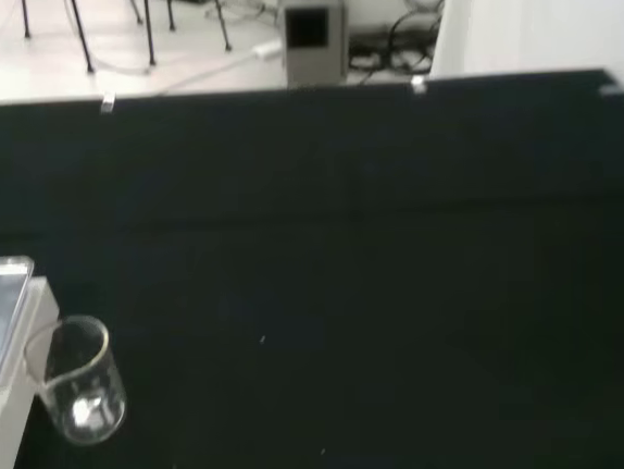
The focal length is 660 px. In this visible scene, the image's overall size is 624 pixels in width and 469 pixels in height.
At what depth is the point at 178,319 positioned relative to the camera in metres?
0.693

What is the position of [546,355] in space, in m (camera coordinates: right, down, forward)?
(0.231, 0.119, 0.654)

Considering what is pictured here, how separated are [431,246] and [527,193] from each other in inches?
6.75

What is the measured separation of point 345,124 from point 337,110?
42 millimetres

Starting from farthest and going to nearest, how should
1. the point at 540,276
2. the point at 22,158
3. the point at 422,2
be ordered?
the point at 422,2 → the point at 22,158 → the point at 540,276

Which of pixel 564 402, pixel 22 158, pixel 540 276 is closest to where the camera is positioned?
pixel 564 402

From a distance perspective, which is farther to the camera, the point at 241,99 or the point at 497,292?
the point at 241,99

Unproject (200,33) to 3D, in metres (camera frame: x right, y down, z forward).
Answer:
(-0.433, -0.785, 2.606)

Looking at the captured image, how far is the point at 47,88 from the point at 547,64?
166.2 cm

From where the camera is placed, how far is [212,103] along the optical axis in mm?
1019

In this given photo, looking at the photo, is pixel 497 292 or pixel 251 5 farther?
pixel 251 5

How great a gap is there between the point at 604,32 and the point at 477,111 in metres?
0.329

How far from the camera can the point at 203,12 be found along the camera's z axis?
9.037 feet

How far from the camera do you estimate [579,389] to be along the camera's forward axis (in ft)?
2.051

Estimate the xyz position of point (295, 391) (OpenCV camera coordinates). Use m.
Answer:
(-0.016, 0.147, 0.625)

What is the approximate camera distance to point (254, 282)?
28.86 inches

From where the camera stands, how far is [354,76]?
2.351 metres

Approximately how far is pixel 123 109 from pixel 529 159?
1.953 ft

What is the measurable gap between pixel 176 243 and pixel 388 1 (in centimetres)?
188.6

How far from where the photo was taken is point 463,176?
87.8 cm

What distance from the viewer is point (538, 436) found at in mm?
587

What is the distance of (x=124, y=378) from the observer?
638 mm

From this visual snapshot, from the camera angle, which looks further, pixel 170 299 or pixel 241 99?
pixel 241 99
